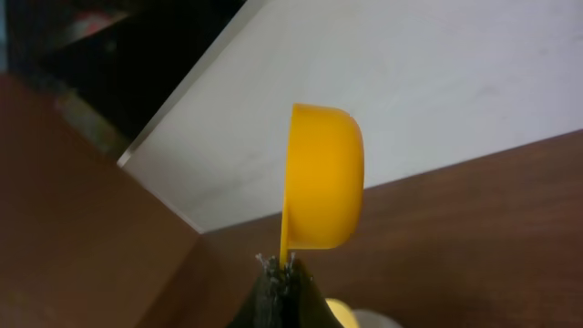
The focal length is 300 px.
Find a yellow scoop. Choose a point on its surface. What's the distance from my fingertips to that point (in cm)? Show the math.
Where the fingertips would meet: at (288, 272), depth: about 9.5 cm
Yellow scoop: at (324, 169), depth: about 9.4 cm
Ahead = object depth - fingertip depth = 9.4 - 9.5 = -0.1 cm
Right of the fingertips: about 1.2 cm
Down from the fingertips: about -3.3 cm
Straight-line distance = sqrt(ahead^2 + right^2 + down^2) = sqrt((-0.1)^2 + 1.2^2 + (-3.3)^2) = 3.5 cm
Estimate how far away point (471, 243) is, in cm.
34.8
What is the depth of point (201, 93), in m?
0.61
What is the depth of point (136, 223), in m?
0.94
